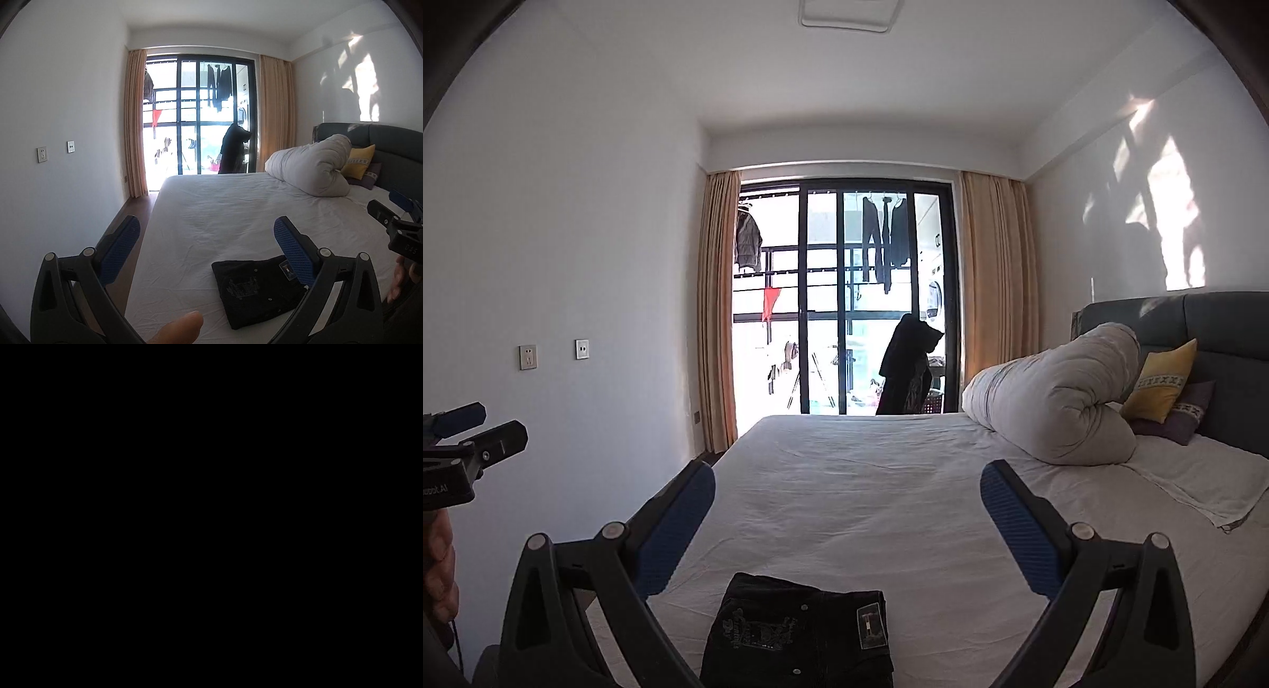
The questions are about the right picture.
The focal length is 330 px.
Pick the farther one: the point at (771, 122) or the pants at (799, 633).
The point at (771, 122)
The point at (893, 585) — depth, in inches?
20.1 in
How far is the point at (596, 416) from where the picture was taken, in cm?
117.8 cm
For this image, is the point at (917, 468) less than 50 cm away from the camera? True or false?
False
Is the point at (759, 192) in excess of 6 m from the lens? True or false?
False
